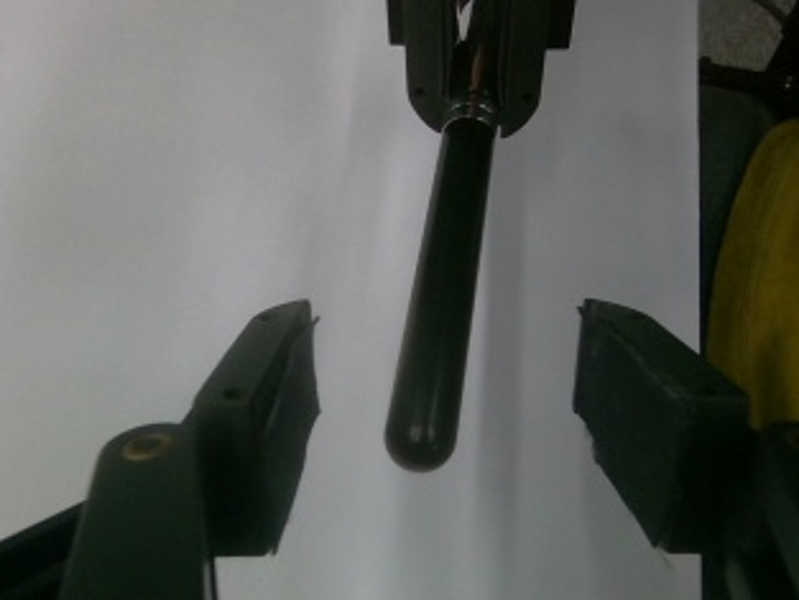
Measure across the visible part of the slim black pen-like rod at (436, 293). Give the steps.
Actual size ~ 1.0 cm
Edge pixels: (415, 290), (473, 298)
Size in the image = sqrt((473 - 415)**2 + (298 - 290)**2) = 59 px
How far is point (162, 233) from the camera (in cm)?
19.3
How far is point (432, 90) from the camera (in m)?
0.125
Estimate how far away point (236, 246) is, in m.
0.191
